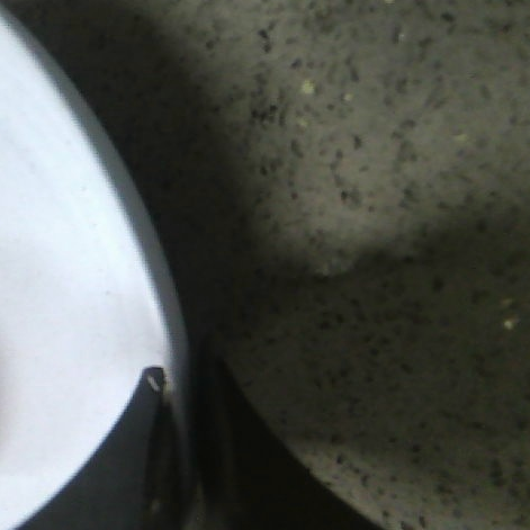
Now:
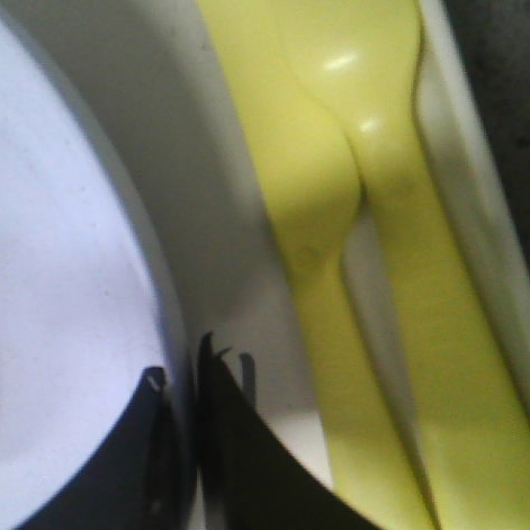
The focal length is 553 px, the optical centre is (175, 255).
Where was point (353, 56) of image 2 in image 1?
out of view
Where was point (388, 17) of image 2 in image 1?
out of view
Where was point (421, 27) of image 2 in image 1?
out of view
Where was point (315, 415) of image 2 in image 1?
out of view
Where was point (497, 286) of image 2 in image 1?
out of view
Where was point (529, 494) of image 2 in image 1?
out of view
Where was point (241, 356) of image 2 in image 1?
out of view
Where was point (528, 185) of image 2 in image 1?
out of view
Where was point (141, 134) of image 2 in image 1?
out of view
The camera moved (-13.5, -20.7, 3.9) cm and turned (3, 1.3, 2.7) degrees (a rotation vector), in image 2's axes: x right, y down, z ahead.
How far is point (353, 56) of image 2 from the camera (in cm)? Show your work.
In image 1: out of view, so can't triangulate
Depth by eye ≈ 11.0 cm
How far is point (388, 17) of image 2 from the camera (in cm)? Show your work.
In image 1: out of view, so can't triangulate
Depth by eye ≈ 10.6 cm
